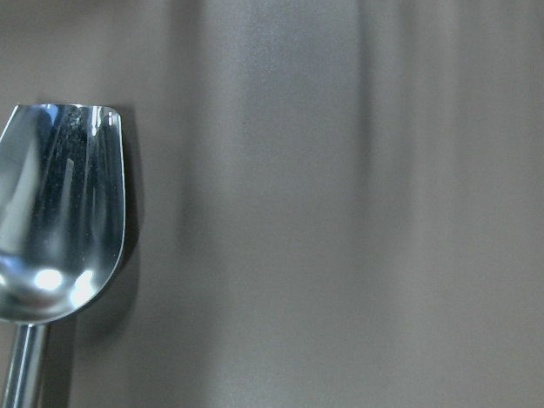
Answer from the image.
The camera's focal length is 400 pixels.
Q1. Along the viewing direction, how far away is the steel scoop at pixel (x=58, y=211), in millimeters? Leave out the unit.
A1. 258

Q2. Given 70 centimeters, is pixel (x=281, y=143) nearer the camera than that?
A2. yes

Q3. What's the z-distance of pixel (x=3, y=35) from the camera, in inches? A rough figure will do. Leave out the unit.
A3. 11

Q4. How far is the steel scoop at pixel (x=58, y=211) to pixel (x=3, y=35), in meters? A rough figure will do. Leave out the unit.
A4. 0.14

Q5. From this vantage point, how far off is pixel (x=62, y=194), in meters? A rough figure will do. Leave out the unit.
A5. 0.26

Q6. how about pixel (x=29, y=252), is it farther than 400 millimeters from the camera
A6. no

